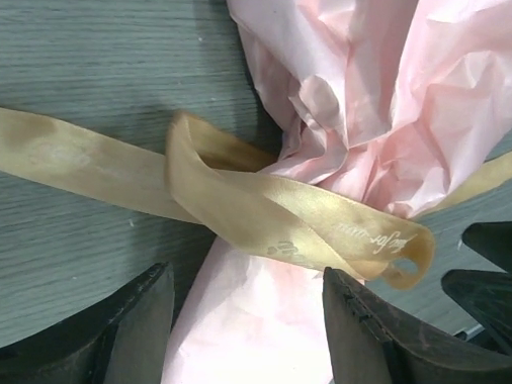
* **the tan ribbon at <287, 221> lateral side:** right
